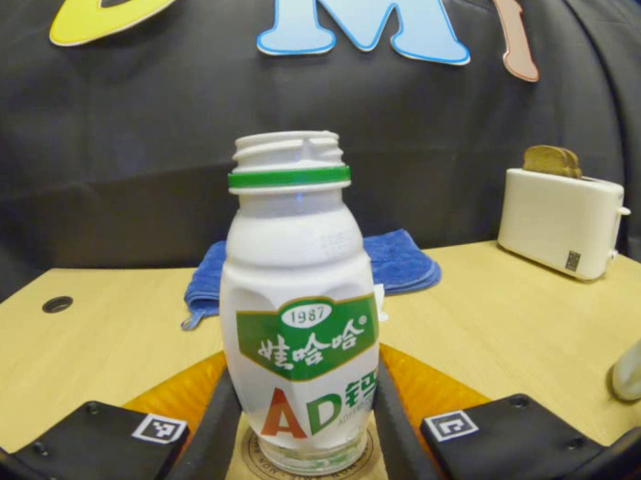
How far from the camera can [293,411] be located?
88 mm

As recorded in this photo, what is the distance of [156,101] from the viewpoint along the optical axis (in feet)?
1.087

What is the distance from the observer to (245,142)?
0.081m

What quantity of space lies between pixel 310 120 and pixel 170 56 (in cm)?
25.1

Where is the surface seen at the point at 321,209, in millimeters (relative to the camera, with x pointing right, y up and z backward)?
(0, 10, -85)

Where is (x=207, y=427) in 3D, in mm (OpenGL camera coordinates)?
(-36, -72, -73)

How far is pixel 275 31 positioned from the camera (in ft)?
1.054

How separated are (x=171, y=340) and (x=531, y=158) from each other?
63.0 cm

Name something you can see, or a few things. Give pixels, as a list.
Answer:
- round cork coaster (263,463)
- white water bottle (297,320)

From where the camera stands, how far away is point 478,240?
1.668 feet

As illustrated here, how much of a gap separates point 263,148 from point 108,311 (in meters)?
0.393

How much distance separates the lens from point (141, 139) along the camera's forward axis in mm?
346

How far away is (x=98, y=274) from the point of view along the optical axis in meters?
0.409

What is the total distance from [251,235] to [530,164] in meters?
0.534

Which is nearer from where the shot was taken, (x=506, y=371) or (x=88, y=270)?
(x=506, y=371)

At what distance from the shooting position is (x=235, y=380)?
0.321 ft

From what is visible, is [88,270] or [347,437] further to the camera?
[88,270]

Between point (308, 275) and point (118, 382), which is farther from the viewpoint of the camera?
point (118, 382)
